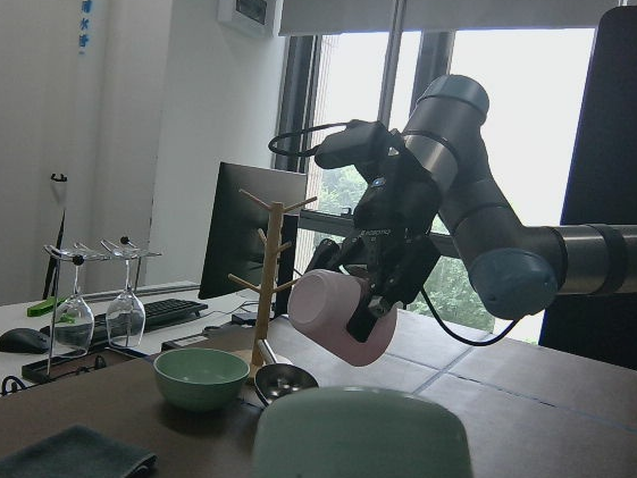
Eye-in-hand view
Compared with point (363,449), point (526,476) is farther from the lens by 570 mm.
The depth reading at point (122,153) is 2499 mm.
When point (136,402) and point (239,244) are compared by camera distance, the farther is point (239,244).
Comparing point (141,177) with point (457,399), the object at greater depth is point (141,177).
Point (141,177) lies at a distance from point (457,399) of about 1950 mm.
